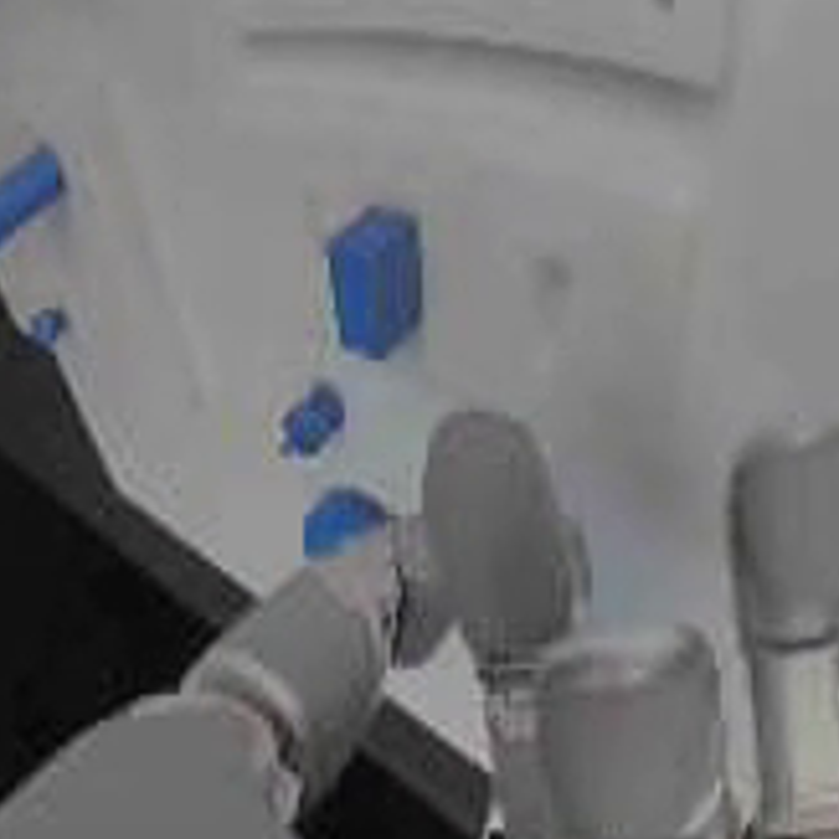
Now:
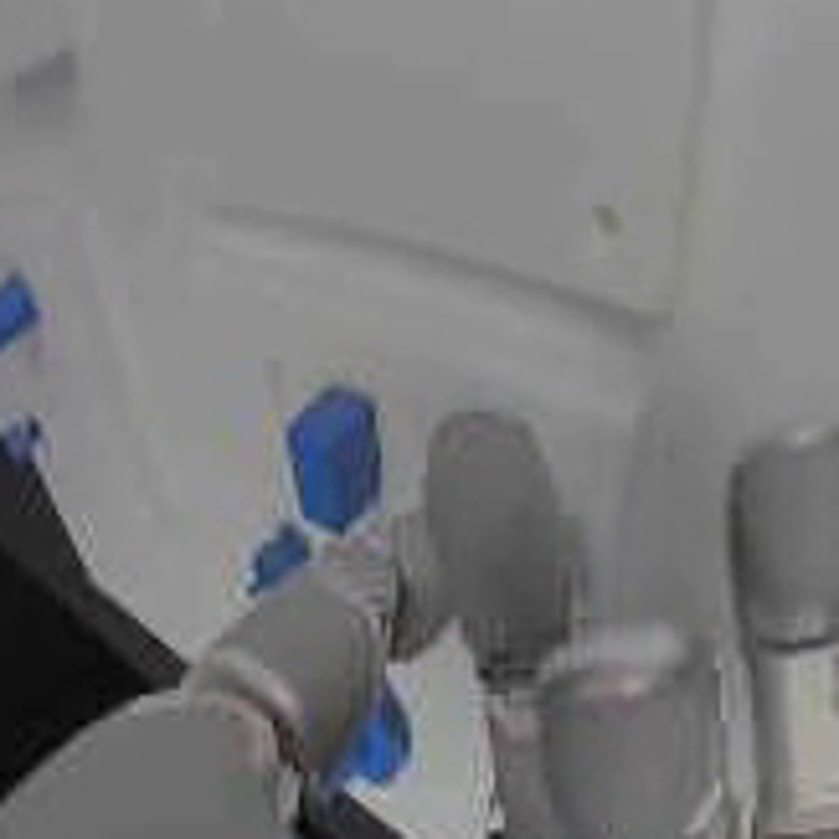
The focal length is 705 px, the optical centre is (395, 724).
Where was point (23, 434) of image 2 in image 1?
[46, 329]
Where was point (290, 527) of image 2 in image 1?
[323, 382]
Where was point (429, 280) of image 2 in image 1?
[475, 90]
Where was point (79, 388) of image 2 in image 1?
[108, 261]
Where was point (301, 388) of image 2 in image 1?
[340, 212]
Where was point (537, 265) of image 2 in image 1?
[590, 50]
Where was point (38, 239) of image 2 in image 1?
[66, 108]
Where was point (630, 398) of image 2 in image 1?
[686, 193]
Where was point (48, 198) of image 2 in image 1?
[78, 62]
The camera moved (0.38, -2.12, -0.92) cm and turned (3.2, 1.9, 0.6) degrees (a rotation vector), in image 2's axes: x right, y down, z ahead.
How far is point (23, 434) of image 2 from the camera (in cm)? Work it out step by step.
Match in image 1: (46, 329)
Lens distortion: too large to triangulate
Depth by eye ≈ 27.1 cm
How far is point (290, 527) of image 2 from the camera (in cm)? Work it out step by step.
Match in image 1: (323, 382)
Lens distortion: too large to triangulate
Depth by eye ≈ 21.5 cm
